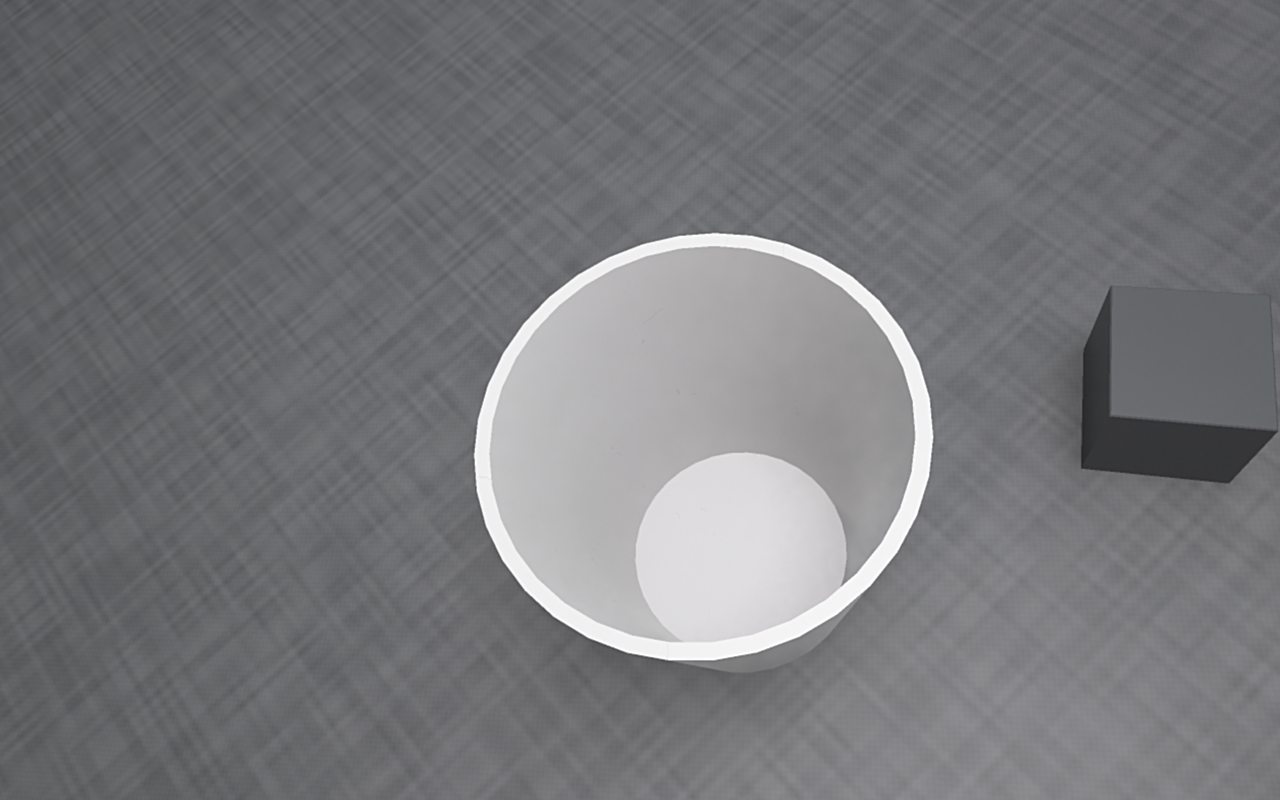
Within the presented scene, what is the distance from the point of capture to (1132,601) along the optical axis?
0.250 metres

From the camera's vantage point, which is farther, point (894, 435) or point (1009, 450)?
point (1009, 450)

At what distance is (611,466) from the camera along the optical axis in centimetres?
25.6

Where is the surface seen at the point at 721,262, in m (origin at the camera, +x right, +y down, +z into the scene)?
(0.017, -0.029, 0.216)

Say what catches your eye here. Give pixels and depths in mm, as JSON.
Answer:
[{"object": "cube", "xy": [1178, 383], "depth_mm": 235}]

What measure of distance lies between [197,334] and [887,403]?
0.236 m

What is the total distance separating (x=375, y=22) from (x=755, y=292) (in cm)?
23.5

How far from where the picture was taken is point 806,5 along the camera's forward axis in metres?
0.348

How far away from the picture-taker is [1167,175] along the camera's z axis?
11.66 inches

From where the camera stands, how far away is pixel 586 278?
215 millimetres

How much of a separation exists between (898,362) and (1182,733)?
0.394 ft

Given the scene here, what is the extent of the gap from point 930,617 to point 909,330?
0.267 feet

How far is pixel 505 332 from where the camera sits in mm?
317

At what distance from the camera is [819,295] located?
0.211 meters

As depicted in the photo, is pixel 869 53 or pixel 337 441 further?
pixel 869 53

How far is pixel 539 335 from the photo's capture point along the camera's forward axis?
0.702ft

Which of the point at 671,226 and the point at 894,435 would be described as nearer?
the point at 894,435

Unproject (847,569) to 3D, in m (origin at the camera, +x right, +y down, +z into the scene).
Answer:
(0.052, 0.042, 0.257)
